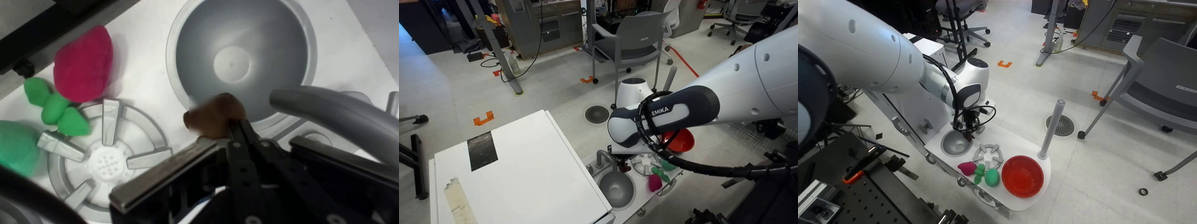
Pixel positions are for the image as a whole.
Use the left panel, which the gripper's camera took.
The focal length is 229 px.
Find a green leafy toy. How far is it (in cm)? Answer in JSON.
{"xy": [55, 106], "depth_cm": 23.7}
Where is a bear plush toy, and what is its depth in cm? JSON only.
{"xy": [215, 116], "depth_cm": 16.6}
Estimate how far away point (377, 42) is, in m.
0.23
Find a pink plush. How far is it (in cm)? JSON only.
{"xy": [83, 65], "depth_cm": 20.9}
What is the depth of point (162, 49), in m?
0.25
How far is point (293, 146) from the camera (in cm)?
12.5
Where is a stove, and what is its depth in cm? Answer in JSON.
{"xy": [107, 162], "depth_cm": 24.8}
